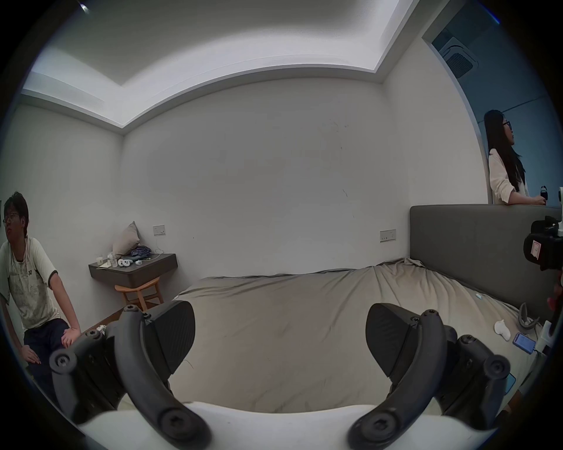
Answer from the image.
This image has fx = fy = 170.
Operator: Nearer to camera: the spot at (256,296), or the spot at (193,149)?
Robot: Looks like the spot at (256,296).
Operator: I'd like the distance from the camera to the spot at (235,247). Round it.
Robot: Roughly 1.4 metres from the viewpoint.
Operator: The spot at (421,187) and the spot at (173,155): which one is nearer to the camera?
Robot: That would be the spot at (421,187).
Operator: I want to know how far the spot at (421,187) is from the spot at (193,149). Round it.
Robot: About 2.1 metres, straight-line.
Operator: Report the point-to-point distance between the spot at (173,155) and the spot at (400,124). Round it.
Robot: Close to 2.2 metres.
